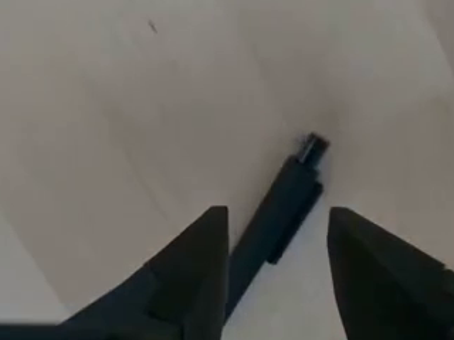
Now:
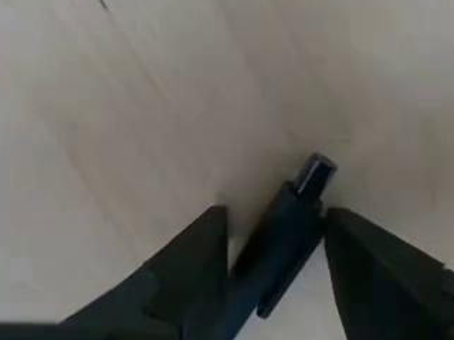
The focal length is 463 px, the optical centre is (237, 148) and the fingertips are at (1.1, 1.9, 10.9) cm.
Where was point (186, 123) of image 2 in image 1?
[213, 113]
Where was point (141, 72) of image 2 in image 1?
[179, 76]
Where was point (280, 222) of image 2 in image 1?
[286, 185]
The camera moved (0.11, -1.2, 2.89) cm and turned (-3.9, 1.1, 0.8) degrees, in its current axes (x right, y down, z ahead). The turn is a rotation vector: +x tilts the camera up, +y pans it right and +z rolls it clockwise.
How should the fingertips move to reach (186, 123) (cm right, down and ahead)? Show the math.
In image 1: (213, 113)
Lens distortion: small
Without the rotation = (213, 113) rotated by (3.9, -1.1, -0.8) degrees = (203, 81)
Shift in y = 81 - 123 = -42 px
Pixels from centre = 81 - 148 = -67 px
Depth = (focal length * move down - pixels from centre * move ahead) / shift = (463 * (-1.2) - (-67) * 2.89) / (-42) = (-555.6 - (-193.63)) / (-42) = -361.97 / (-42) = 8.6 cm
Right of the camera = (x - centre x) * depth / focal length = (186 - 237) * 8.6 / 463 = -0.9 cm
Down from the camera = (y - centre y) * depth / focal length = (123 - 148) * 8.6 / 463 = -0.5 cm
Offset = (right, down, depth) - fingertips = (-0.9, -0.5, 8.6) - (1.1, 1.9, 10.9) = (-2.0, -2.4, -2.3) cm
Would closing now pinch that exact spot? no
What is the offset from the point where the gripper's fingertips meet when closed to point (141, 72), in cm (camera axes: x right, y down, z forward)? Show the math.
In image 1: (179, 76)
Lens distortion: small
Without the rotation = (179, 76) rotated by (3.9, -1.1, -0.8) degrees = (168, 44)
Shift in y = 44 - 72 = -28 px
Pixels from centre = 44 - 148 = -104 px
Depth = (focal length * move down - pixels from centre * move ahead) / shift = (463 * (-1.2) - (-104) * 2.89) / (-28) = (-555.6 - (-300.56)) / (-28) = -255.04 / (-28) = 9.1 cm
Right of the camera = (x - centre x) * depth / focal length = (141 - 237) * 9.1 / 463 = -1.9 cm
Down from the camera = (y - centre y) * depth / focal length = (72 - 148) * 9.1 / 463 = -1.5 cm
Offset = (right, down, depth) - fingertips = (-1.9, -1.5, 9.1) - (1.1, 1.9, 10.9) = (-3.0, -3.4, -1.8) cm
Would closing now pinch that exact spot? no
